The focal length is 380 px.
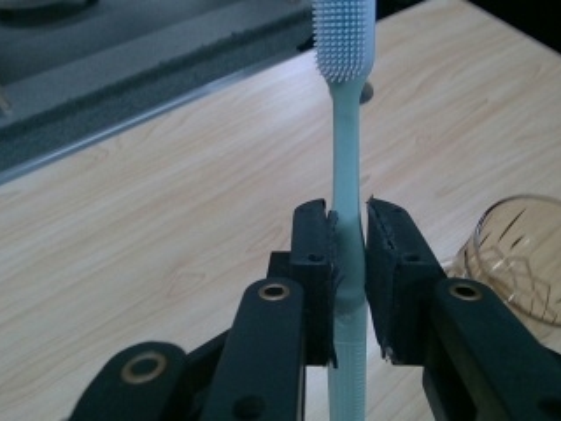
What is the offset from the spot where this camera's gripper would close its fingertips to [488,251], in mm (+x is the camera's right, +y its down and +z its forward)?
(121, 20, 132)

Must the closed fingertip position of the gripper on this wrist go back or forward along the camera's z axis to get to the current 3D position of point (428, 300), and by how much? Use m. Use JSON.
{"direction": "back", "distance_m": 0.036}

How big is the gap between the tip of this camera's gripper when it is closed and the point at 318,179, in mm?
246

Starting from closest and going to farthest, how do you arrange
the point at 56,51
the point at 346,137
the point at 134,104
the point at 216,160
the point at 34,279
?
the point at 346,137 → the point at 34,279 → the point at 216,160 → the point at 134,104 → the point at 56,51

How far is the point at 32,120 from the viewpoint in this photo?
1338mm

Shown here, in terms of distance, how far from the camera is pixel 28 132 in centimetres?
130.9

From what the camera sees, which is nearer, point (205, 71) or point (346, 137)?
point (346, 137)

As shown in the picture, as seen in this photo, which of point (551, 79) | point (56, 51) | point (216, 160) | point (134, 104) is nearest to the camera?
point (216, 160)

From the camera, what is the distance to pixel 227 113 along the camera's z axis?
1.350 feet

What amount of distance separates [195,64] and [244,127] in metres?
1.196

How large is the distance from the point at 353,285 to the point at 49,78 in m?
1.681

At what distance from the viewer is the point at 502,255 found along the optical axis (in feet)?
0.825

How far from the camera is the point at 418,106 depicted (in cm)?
40.2

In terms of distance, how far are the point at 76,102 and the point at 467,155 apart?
1.389 metres

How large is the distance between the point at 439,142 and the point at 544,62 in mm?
201

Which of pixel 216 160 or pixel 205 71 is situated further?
pixel 205 71

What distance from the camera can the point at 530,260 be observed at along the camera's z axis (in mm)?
250

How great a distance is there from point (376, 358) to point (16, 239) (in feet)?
1.023

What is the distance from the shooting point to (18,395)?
27.0 centimetres

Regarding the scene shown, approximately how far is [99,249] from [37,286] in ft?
0.167

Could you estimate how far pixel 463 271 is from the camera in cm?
20.7

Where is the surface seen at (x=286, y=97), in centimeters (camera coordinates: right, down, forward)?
(0.7, -12.5, 42.1)

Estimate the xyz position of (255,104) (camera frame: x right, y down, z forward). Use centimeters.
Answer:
(-2.7, -11.5, 41.6)

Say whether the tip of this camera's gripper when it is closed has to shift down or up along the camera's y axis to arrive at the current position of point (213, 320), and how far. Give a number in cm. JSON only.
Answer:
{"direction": "down", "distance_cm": 7.4}

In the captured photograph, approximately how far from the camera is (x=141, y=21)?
1.627 m

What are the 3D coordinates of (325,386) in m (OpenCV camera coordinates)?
(0.031, 0.120, 0.258)

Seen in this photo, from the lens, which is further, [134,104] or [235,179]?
[134,104]
